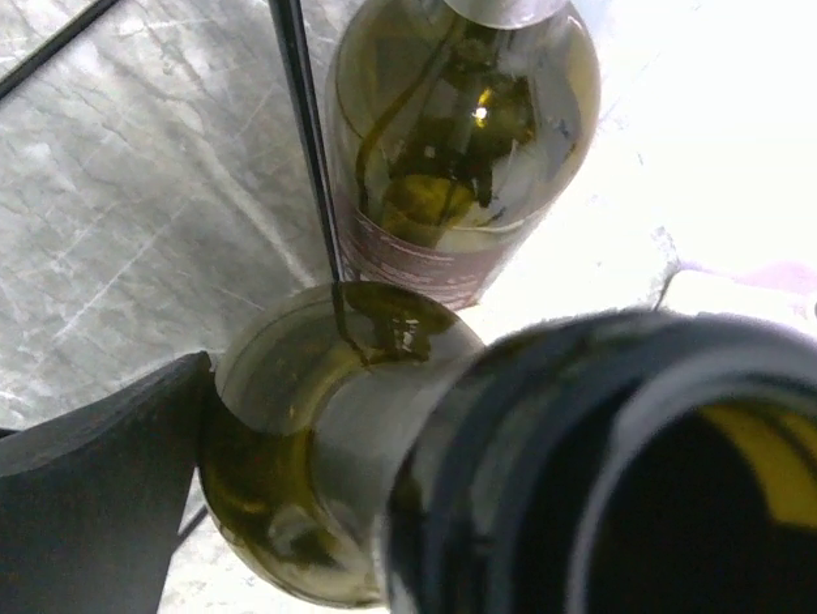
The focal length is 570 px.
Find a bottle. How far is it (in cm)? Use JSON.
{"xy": [461, 88], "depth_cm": 12.9}
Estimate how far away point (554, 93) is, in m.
0.136
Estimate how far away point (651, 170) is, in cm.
47.7
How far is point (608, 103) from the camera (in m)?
0.423
